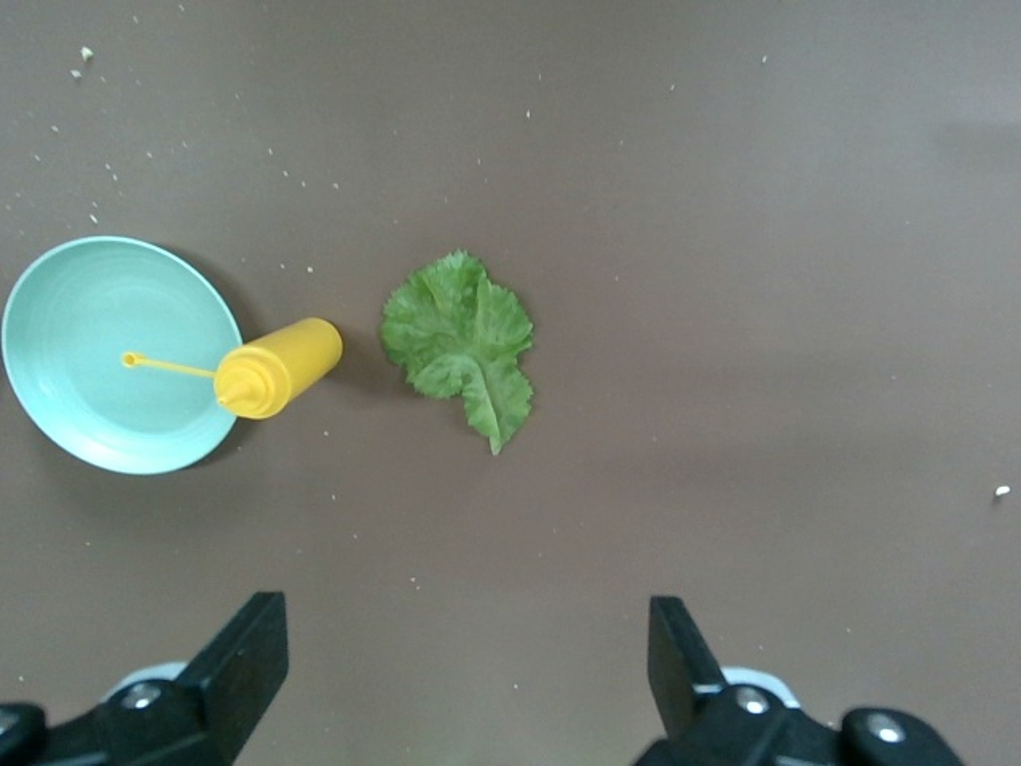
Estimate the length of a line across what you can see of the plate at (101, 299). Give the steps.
True span ≈ 19.8 cm
Edge pixels: (110, 470), (129, 239)
Span in pixels = √((129 - 110)² + (470 - 239)²) = 232 px
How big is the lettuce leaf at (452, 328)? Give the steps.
True span ≈ 14.6 cm
Edge pixels: (405, 284), (531, 404)
Span in pixels = √((531 - 405)² + (404 - 284)²) = 174 px
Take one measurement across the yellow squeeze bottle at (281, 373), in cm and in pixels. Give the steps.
True span ≈ 4.6 cm
Edge pixels: (263, 337), (294, 398)
Span in pixels = √((294 - 263)² + (398 - 337)²) = 68 px
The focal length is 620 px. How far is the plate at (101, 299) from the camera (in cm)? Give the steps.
Distance = focal length · true span / span in pixels = 620 · 19.8 / 232 = 52.9 cm
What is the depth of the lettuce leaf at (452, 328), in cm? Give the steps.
Distance = focal length · true span / span in pixels = 620 · 14.6 / 174 = 52.0 cm
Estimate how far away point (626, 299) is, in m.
0.517
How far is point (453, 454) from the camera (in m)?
0.549
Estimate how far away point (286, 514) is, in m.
0.563
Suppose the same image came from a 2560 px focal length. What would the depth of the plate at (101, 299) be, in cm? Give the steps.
Distance = focal length · true span / span in pixels = 2560 · 19.8 / 232 = 218.5 cm
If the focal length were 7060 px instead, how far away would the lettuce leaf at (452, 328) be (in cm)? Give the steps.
Distance = focal length · true span / span in pixels = 7060 · 14.6 / 174 = 592.4 cm
